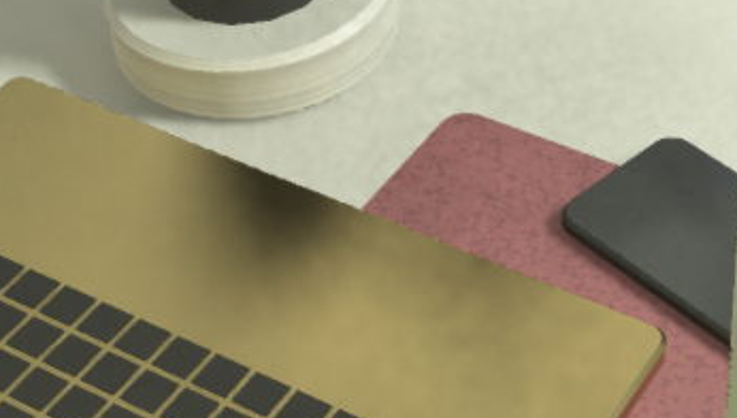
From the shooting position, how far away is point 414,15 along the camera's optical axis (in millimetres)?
832

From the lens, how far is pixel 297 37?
2.529 ft

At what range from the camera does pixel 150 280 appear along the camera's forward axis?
702mm

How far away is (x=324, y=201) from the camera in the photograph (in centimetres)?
72.5

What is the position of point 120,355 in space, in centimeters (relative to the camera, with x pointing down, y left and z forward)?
(5.6, 9.5, 67.5)

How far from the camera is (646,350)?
0.648 metres

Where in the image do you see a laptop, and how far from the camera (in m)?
(143, 395), 0.657 m

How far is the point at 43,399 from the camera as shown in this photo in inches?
26.02

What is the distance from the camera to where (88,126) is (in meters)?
0.775

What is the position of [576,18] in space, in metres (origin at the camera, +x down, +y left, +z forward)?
(-0.092, -0.099, 0.819)

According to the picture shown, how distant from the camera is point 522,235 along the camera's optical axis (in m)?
0.716
